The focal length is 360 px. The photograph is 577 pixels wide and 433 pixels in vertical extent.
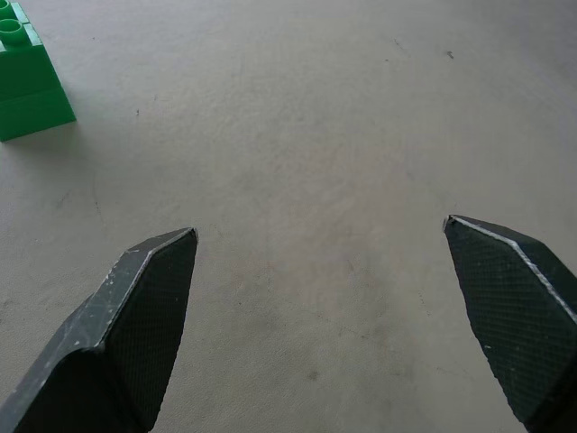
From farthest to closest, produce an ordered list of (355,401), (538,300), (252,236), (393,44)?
1. (393,44)
2. (252,236)
3. (355,401)
4. (538,300)

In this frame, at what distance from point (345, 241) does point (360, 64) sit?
135mm

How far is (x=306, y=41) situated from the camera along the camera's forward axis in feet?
0.77

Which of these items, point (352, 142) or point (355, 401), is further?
point (352, 142)

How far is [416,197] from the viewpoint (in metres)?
0.18

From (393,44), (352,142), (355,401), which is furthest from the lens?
(393,44)

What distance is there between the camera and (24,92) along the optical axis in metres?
0.14

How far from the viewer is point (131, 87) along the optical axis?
188 millimetres

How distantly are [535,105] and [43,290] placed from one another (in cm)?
28.9

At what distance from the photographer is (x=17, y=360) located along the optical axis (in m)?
0.11

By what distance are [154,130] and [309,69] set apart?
0.340 ft

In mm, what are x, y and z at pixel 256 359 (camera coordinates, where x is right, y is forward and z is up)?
(-11, 123, -49)

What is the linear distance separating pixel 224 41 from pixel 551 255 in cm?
21.5

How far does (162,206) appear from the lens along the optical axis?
151 millimetres

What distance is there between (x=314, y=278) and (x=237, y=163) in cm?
6.7

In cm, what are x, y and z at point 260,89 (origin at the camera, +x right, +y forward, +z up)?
(-1.6, 20.4, 7.4)

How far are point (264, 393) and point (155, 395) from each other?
56mm

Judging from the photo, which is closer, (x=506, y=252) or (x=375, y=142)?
(x=506, y=252)

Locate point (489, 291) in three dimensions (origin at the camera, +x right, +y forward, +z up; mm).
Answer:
(45, 79, -17)

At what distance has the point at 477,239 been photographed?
3.34 inches

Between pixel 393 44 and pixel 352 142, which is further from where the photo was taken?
pixel 393 44

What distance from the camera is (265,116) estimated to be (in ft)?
0.63

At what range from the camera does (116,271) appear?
71 millimetres
